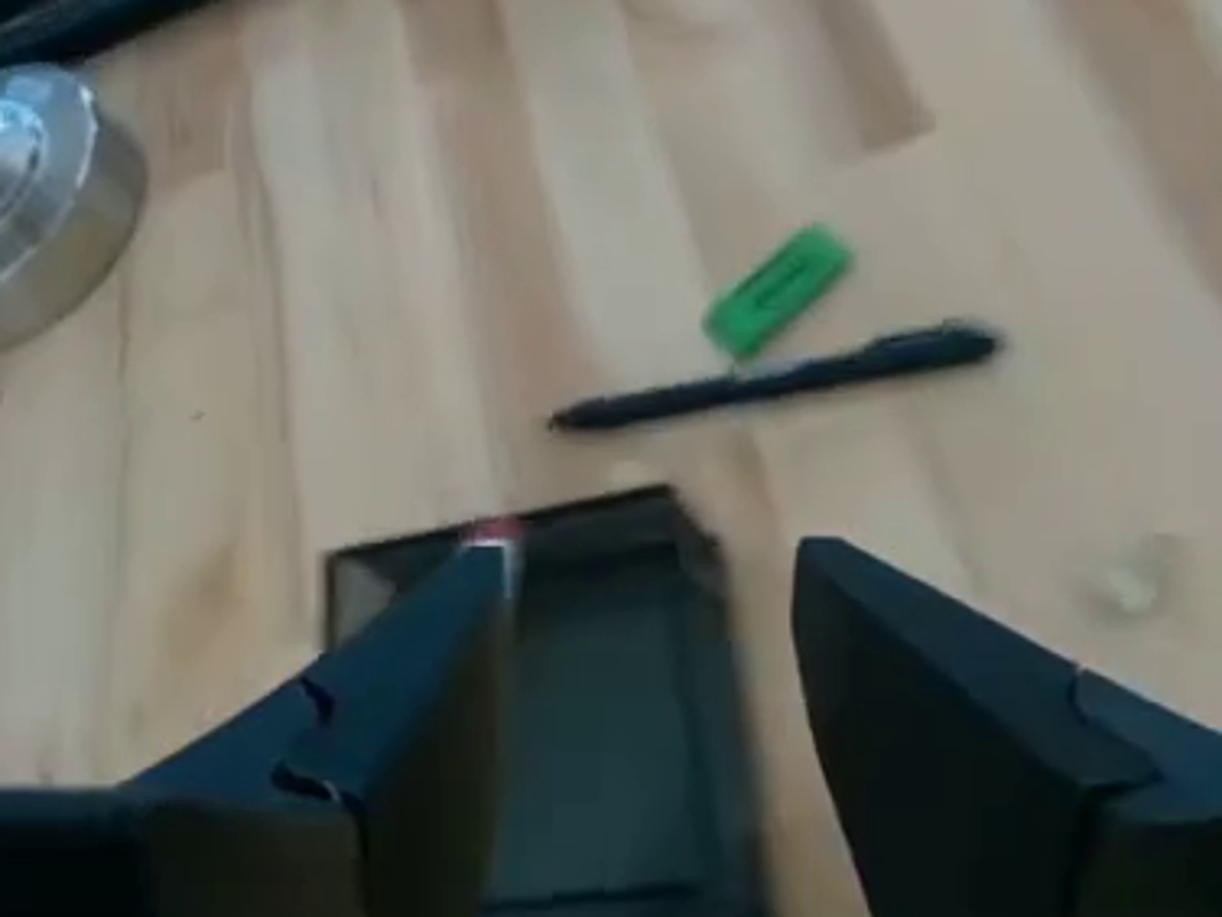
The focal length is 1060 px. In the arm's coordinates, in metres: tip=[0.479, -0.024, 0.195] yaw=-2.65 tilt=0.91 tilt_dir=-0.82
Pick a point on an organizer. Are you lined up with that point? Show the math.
Organizer: pixel (602, 762)
Going straight down, the gripper lands at: (842, 844)
Error right in the picture ≈ -0.062 m
Error up in the picture ≈ 0.024 m
Picture right, in the arm's axes = (cos(yaw), sin(yaw)) = (cos(-2.65), sin(-2.65)) = (-0.882, -0.472)
Picture up, in the arm's axes = (-sin(yaw), cos(yaw)) = (0.472, -0.882)
Move = error right × picture right + error up × picture up = -0.062 × (-0.882, -0.472) + 0.024 × (0.472, -0.882) = (0.066, 0.008) m
Target = tip + move = (0.479, -0.024) + (0.066, 0.008) = (0.545, -0.016) m
Distance to move = √(0.066² + 0.008²) = 0.066 m
Lined up (within 0.02 m)? 0.066 ≥ 0.02, so no
